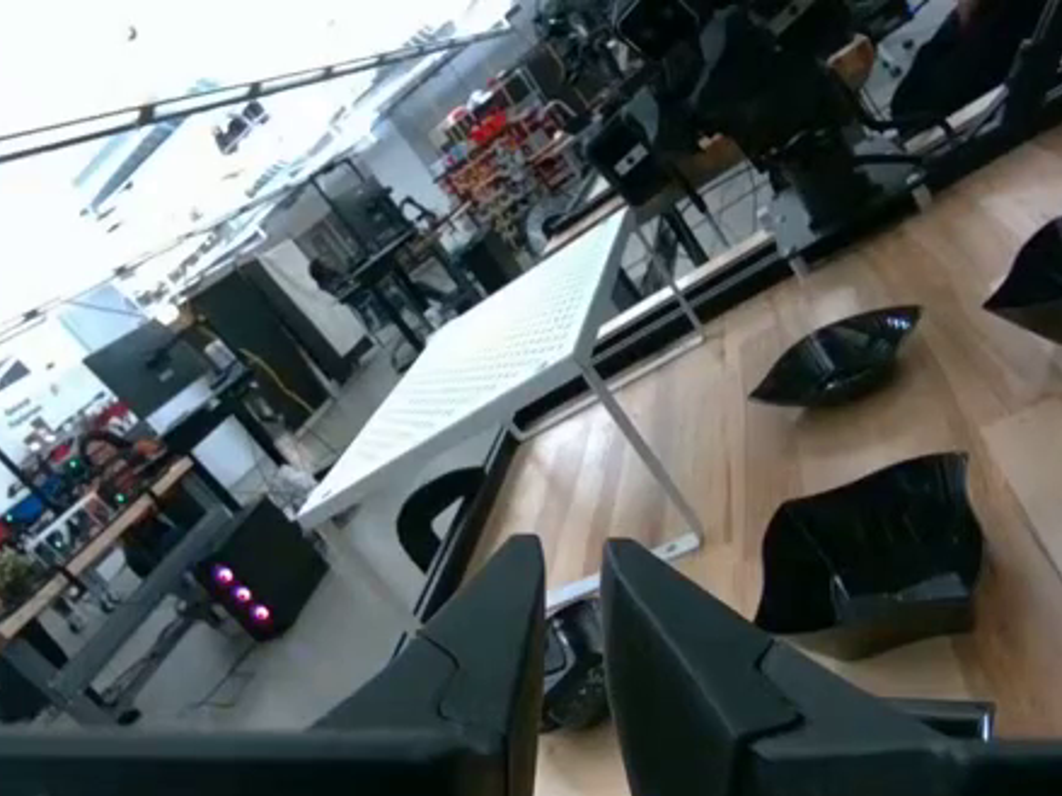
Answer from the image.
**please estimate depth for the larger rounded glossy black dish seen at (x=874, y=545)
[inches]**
13.6 in.

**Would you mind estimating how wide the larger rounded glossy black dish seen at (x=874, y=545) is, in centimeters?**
8.8 cm.

